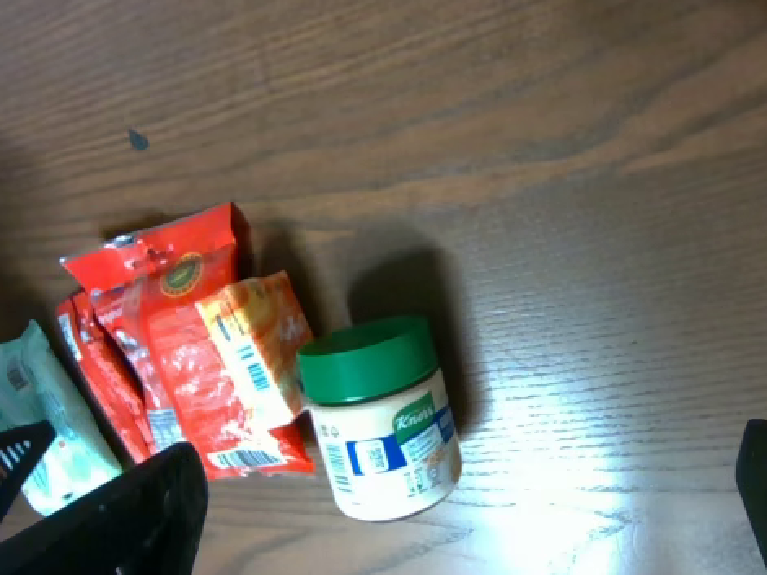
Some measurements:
Q1. Which of these is nearer to the robot's fingertips: the green packet at (23,393) or the green-lidded jar at (370,367)?
A1. The green-lidded jar.

